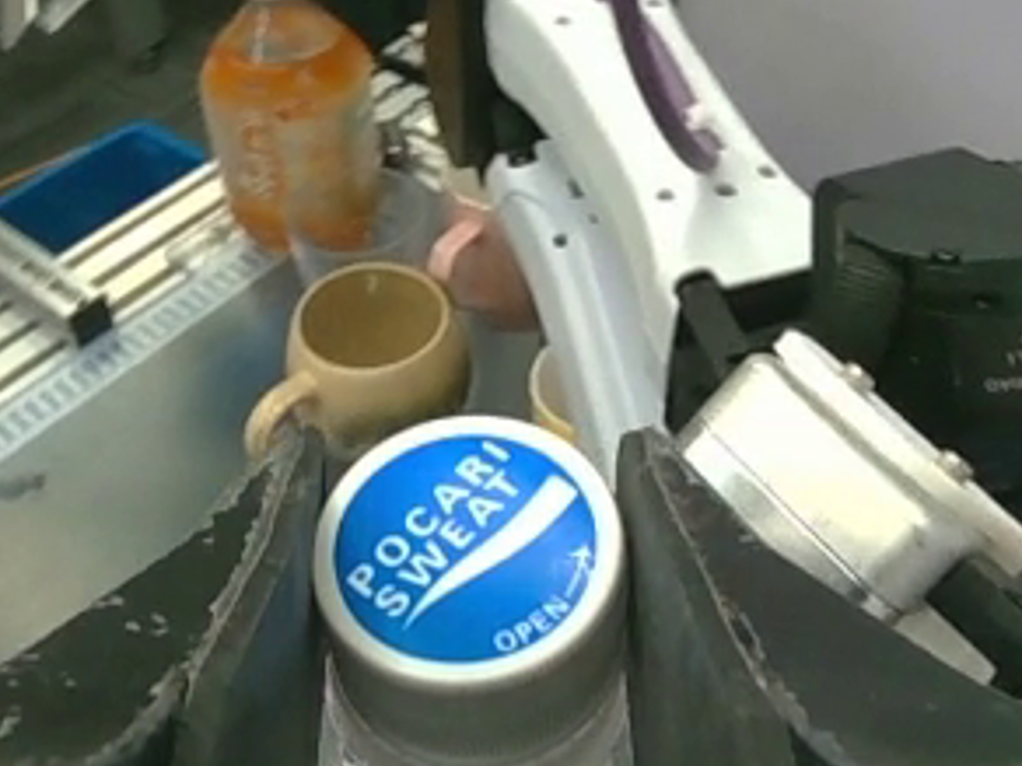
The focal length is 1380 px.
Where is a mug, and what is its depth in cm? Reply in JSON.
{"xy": [379, 348], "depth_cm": 77.3}
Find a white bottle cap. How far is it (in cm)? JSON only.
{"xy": [470, 533], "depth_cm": 12.5}
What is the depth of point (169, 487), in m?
0.78
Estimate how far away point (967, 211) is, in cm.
27.7
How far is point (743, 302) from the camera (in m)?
0.38
